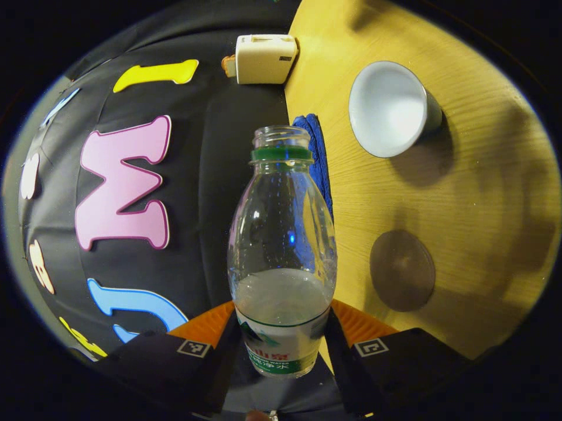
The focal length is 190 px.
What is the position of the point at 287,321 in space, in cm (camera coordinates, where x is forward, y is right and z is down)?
(8.3, 0.3, 6.6)

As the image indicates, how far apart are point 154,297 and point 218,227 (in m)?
0.27

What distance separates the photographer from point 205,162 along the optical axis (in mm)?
409

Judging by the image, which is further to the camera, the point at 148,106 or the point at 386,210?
the point at 148,106

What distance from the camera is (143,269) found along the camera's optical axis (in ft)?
1.12

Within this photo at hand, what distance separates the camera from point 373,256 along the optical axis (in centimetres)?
21.5

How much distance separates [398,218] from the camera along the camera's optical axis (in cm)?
16.9

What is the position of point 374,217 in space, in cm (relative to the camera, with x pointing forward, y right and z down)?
(20.8, 11.2, 0.9)

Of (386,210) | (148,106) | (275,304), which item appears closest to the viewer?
(275,304)

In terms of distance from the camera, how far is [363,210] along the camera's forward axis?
0.750 feet

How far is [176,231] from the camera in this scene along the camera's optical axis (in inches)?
15.02

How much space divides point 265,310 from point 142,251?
1.352 ft

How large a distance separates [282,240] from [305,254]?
1.3cm

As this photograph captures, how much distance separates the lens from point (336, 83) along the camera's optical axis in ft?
0.71

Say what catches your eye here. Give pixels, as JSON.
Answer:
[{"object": "dark round coaster", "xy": [402, 270]}, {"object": "wooden table", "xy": [487, 193]}, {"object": "open teacup", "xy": [389, 108]}]

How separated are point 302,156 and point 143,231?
42.6 centimetres

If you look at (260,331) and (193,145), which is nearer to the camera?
(260,331)

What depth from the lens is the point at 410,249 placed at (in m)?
0.15
